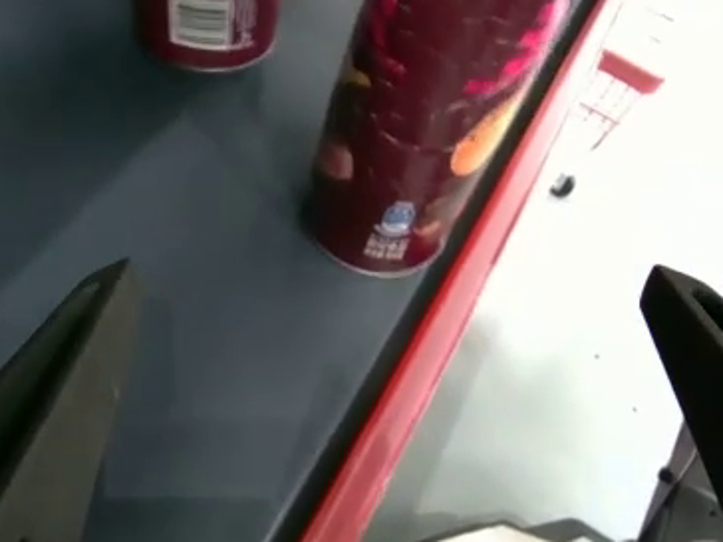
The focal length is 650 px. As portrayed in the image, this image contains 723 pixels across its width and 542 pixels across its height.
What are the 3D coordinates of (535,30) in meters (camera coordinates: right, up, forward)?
(0.047, 0.066, 0.186)

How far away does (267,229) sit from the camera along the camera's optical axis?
0.280 metres

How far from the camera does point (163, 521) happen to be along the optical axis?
21.2 centimetres

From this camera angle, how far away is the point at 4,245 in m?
0.251

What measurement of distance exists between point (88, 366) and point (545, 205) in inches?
63.63

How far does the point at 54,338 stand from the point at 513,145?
0.906 ft

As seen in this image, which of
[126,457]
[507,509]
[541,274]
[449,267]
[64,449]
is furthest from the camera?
[541,274]

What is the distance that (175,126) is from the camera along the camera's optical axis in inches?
11.73

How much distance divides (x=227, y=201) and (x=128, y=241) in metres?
0.045

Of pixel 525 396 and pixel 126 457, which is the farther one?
pixel 525 396

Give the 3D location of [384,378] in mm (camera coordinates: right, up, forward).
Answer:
(8, -43, 257)

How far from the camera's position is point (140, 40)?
0.318 metres

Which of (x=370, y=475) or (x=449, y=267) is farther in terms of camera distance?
(x=449, y=267)

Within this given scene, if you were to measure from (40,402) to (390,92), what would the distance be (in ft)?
0.486

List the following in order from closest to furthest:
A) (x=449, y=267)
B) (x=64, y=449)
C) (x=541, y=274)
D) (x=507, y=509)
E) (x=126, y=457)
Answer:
(x=64, y=449) < (x=126, y=457) < (x=449, y=267) < (x=507, y=509) < (x=541, y=274)

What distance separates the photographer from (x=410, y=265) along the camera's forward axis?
0.907 ft

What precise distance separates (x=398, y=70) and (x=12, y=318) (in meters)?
0.164

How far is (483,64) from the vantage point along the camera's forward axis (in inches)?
7.47

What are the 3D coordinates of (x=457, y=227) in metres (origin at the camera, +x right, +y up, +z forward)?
(0.043, 0.019, 0.302)

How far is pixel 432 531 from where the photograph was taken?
1140 millimetres

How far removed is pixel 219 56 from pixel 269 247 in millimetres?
94

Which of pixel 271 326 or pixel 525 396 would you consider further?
pixel 525 396

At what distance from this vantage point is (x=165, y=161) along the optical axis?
0.942 ft
